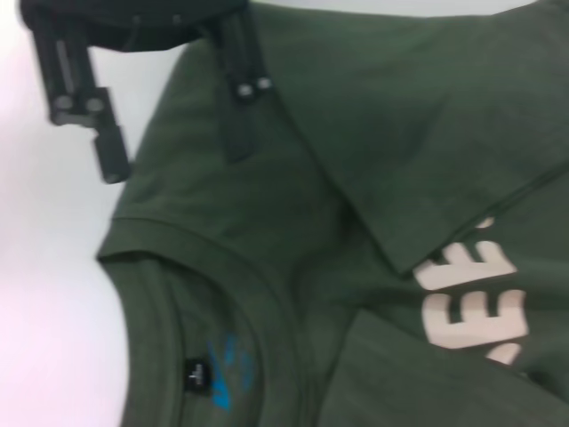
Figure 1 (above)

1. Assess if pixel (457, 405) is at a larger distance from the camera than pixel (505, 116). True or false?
false
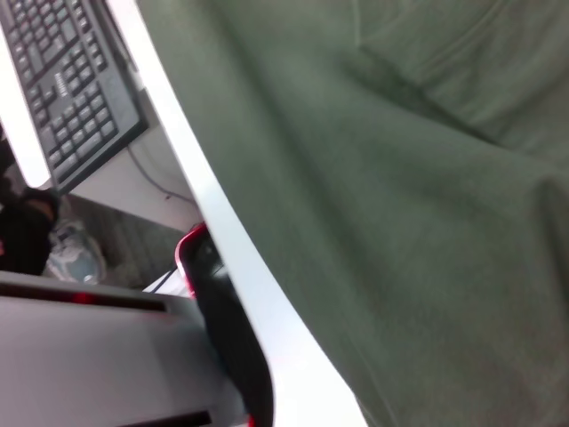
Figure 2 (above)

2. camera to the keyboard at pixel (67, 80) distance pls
~59.5 cm
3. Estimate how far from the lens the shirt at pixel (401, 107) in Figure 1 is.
~34.0 cm
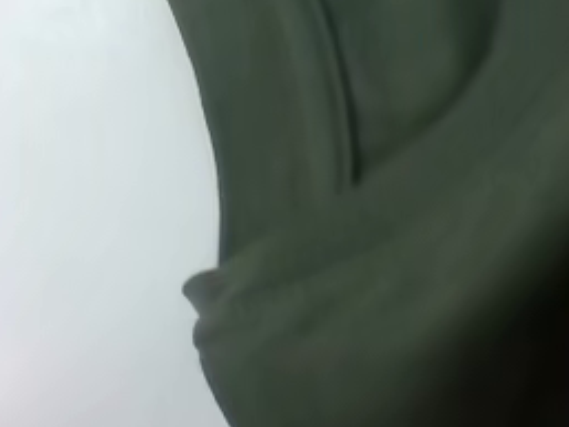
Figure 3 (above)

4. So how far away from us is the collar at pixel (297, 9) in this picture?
~26.0 cm
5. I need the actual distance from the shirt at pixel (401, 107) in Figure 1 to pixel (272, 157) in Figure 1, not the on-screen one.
~8.8 cm
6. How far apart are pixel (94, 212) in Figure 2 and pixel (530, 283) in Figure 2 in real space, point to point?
~123.0 cm
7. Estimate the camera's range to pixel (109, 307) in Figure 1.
~29.9 cm
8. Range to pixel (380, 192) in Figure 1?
~32.1 cm
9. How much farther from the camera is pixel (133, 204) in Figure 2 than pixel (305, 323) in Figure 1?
43.5 cm
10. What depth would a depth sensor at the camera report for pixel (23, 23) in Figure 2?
~64.7 cm
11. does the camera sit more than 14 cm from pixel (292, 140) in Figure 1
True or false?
true
